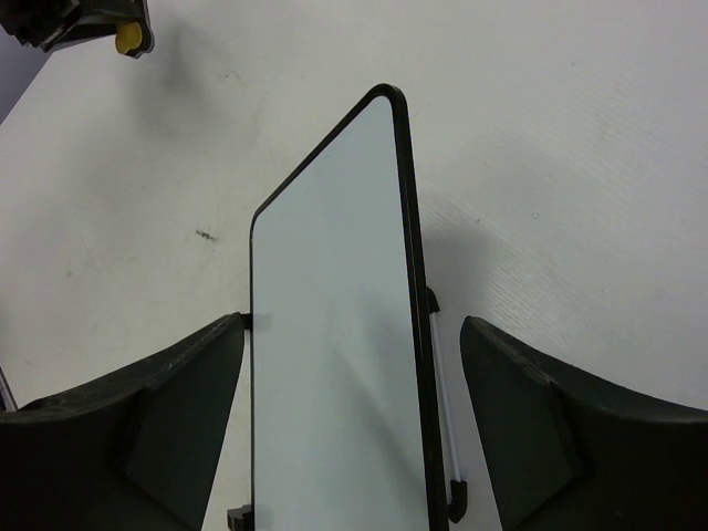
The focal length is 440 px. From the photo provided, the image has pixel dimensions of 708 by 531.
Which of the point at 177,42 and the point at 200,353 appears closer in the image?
the point at 200,353

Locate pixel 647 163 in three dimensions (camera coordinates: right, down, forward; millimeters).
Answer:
(192, -65, 279)

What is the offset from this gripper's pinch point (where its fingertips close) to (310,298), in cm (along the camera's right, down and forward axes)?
(-2.1, 0.1, 10.4)

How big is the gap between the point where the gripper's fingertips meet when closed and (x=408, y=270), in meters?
0.039

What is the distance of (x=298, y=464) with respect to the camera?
0.253m

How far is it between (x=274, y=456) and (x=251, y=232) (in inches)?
6.80

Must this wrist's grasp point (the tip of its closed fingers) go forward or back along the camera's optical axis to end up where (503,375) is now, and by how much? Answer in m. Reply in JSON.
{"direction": "back", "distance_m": 0.045}

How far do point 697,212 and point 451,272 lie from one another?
0.153m

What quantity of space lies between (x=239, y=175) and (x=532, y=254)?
0.875 ft

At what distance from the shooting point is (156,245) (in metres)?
0.433

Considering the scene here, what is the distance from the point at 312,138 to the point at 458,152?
0.130 m

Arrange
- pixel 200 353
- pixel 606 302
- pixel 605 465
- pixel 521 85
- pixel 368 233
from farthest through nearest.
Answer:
1. pixel 521 85
2. pixel 606 302
3. pixel 368 233
4. pixel 200 353
5. pixel 605 465

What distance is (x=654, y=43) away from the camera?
0.291m

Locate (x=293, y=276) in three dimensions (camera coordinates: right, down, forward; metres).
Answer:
(-0.037, 0.008, 0.276)

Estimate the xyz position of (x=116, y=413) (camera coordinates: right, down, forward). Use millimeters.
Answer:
(-39, 25, 72)

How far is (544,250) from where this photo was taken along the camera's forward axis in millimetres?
292

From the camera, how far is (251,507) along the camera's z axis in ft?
1.042

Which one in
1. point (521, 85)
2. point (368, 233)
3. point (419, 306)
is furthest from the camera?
point (521, 85)

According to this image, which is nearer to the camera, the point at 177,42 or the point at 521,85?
the point at 521,85

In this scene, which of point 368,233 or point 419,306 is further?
point 368,233

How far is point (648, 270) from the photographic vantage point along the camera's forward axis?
0.266 meters

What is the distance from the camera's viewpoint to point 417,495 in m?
0.162

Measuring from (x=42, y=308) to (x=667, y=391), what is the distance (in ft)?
1.896

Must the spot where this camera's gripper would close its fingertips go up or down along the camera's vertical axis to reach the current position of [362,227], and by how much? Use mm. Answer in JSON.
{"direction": "up", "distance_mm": 36}

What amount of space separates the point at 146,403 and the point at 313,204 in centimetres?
18.8

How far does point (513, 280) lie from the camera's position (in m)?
0.296

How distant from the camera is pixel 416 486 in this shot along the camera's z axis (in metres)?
0.162
